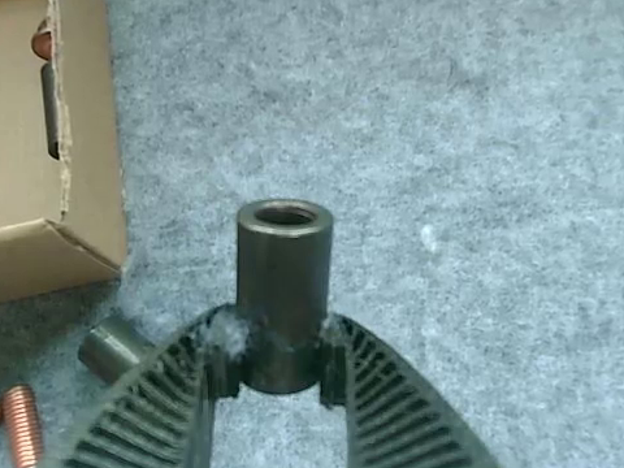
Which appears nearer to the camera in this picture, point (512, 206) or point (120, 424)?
point (120, 424)

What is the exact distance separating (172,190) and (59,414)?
82mm

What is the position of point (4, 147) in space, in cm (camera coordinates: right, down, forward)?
(-11.7, -3.3, 22.4)

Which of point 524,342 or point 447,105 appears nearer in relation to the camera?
point 524,342

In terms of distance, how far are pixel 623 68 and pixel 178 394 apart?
0.623ft

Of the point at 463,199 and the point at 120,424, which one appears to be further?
the point at 463,199

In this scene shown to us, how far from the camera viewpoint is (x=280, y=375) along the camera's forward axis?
11.2cm

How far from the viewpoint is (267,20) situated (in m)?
0.228

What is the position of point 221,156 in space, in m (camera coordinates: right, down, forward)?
(-0.033, -0.028, 0.213)

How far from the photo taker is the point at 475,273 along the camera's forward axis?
190 millimetres

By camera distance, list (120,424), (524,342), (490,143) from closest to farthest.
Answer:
(120,424)
(524,342)
(490,143)

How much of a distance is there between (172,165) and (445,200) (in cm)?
9.9

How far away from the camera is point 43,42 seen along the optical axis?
216 millimetres

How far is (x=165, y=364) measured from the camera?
0.341 ft

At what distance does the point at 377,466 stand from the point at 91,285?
0.147m

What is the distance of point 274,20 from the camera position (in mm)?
228

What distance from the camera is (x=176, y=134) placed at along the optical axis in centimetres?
21.8

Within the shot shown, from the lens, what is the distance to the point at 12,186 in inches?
8.59

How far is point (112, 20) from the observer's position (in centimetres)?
23.8

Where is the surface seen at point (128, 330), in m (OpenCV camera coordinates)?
(-0.059, 0.031, 0.189)

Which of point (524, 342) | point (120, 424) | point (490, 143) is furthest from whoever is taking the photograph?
point (490, 143)

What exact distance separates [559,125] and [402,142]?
0.177 ft

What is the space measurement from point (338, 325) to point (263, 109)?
0.120 meters
